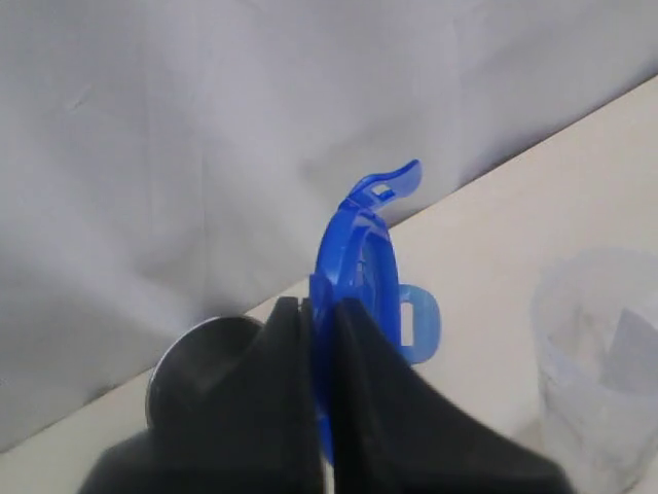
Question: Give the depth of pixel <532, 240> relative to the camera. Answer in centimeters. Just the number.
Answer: 48.7

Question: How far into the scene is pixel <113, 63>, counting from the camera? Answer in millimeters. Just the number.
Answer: 344

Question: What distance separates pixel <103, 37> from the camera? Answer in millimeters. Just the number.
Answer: 333

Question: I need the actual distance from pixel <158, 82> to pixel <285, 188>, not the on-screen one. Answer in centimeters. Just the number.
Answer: 14.9

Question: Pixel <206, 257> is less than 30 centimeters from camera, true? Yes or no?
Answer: No.

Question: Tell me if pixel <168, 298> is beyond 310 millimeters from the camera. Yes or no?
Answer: Yes.

